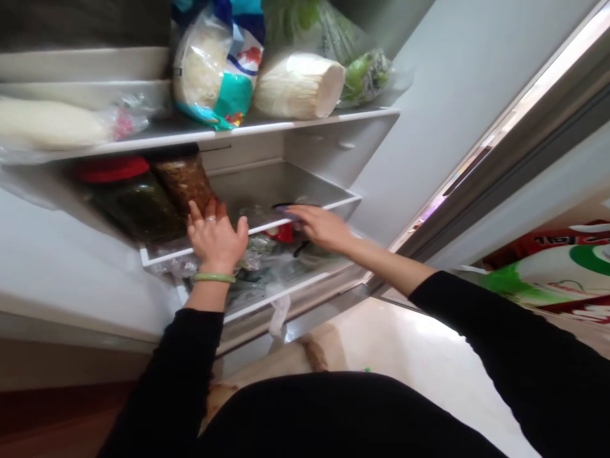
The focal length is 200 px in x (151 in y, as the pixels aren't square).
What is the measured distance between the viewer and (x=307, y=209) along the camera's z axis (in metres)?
0.414

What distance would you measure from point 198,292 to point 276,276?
10.40 inches

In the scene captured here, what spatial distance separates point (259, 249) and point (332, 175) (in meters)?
0.326

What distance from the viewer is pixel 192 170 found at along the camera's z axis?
1.022 ft

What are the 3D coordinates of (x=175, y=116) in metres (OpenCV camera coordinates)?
(-0.179, -0.204, 0.253)

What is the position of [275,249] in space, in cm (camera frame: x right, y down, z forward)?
(-8.9, 8.1, 58.2)

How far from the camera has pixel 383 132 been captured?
39.5 centimetres

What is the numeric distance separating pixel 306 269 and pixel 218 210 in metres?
0.330

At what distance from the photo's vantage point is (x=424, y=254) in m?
0.470

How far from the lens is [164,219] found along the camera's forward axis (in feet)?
0.948

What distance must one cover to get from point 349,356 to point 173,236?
1467 millimetres

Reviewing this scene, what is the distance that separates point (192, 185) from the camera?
329mm

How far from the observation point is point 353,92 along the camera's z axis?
12.39 inches

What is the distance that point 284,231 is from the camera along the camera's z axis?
1.796 ft

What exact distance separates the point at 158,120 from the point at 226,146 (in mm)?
302

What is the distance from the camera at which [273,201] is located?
67.5 cm

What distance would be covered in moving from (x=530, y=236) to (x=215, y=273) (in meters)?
0.498

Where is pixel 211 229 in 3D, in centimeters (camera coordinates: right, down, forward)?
(-15.8, 0.1, 31.5)
